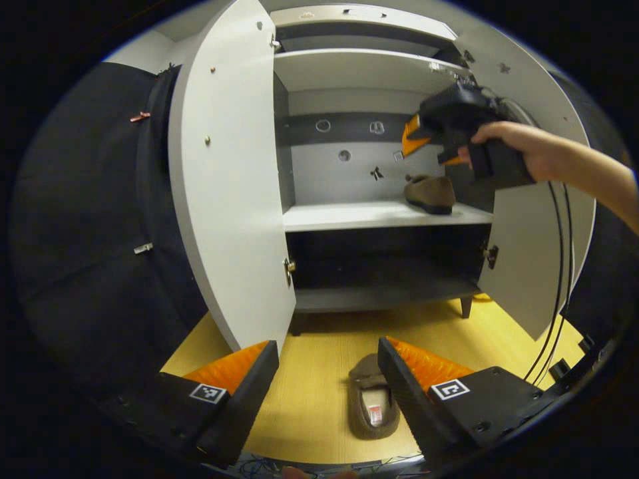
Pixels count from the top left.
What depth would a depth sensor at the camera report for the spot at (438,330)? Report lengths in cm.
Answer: Roughly 44.7cm.
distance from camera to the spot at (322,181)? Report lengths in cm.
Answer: Roughly 63.1cm.
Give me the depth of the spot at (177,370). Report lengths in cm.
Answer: Roughly 34.4cm.
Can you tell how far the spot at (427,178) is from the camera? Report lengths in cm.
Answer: Roughly 39.9cm.
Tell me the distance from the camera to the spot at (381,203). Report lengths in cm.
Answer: Roughly 55.3cm.
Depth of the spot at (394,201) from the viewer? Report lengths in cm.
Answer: Roughly 57.6cm.
